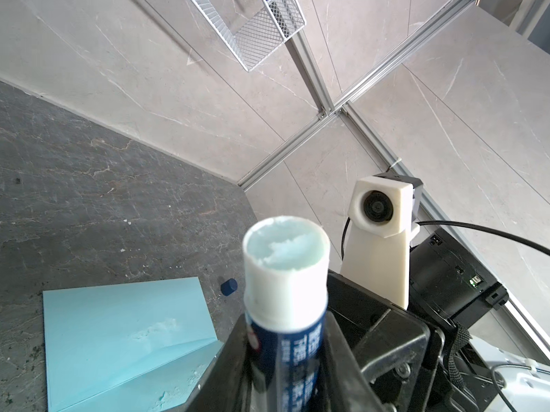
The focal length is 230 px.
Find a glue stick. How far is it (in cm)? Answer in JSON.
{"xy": [285, 280], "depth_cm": 5.6}
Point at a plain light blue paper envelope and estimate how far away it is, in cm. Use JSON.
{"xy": [132, 344], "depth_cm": 28.9}
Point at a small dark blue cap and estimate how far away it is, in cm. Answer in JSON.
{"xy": [230, 285], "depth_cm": 47.2}
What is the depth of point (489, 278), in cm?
18.8
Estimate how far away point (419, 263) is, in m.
0.21
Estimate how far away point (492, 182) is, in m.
0.61
